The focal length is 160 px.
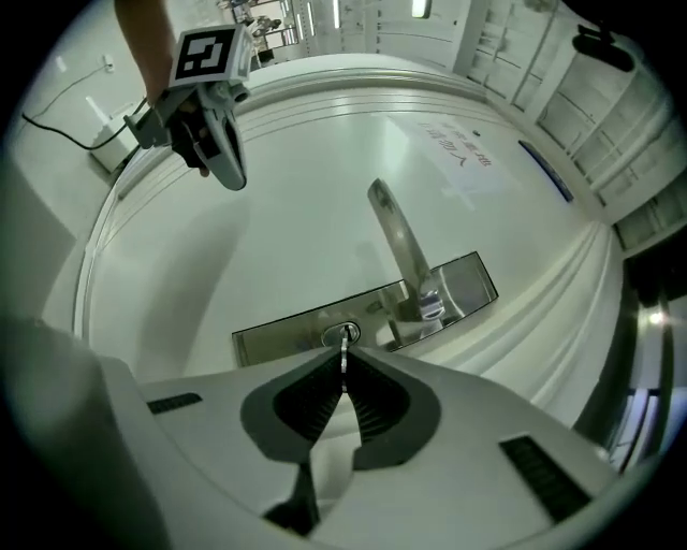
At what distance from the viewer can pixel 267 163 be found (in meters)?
0.273

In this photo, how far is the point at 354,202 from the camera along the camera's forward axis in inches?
9.04

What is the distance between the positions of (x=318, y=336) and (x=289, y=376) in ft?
0.337

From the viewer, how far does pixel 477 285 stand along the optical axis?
0.182 meters

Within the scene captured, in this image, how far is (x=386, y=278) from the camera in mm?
193

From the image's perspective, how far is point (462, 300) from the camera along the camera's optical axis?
0.579 feet

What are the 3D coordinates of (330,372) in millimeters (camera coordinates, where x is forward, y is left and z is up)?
(86, 9, -59)

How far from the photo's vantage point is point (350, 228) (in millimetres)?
216

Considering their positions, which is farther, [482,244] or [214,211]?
[214,211]

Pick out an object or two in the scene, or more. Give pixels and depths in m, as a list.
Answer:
- round keyhole [341,333]: 0.166 m

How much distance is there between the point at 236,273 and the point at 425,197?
0.306m

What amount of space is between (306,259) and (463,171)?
34.7cm

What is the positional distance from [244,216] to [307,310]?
0.614ft

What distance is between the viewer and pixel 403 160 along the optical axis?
0.260 meters

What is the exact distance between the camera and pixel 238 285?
0.640ft

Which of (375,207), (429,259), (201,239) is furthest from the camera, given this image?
(201,239)

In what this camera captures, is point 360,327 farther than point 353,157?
No

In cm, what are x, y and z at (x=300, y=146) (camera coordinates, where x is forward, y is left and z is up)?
(28.5, 9.5, 26.2)
